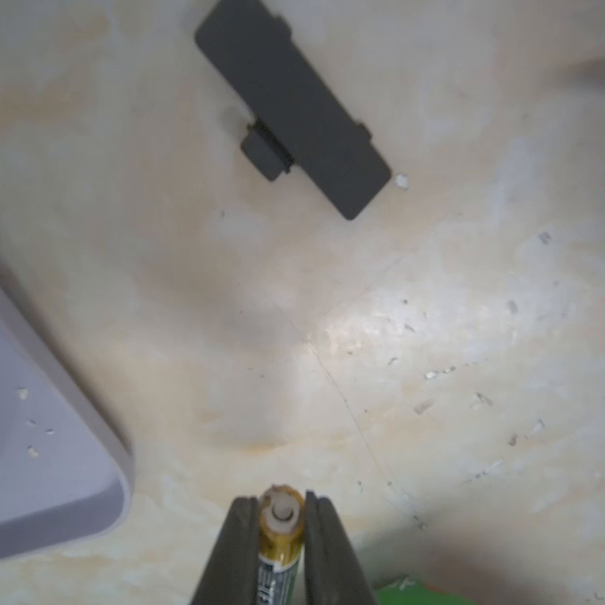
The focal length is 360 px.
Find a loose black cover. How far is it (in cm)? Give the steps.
Location: (291, 103)
Endpoints: (243, 138), (321, 79)
Apparent span = √((321 - 243)² + (138 - 79)²) = 98 px
Real span ≈ 2.2 cm
Distance = focal length · real span / apparent span = 360 · 2.2 / 98 = 8.1 cm
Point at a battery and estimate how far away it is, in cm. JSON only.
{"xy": [280, 523], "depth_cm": 8.8}
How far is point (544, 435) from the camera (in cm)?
13.0
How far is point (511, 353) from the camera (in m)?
0.116
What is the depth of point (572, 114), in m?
0.086
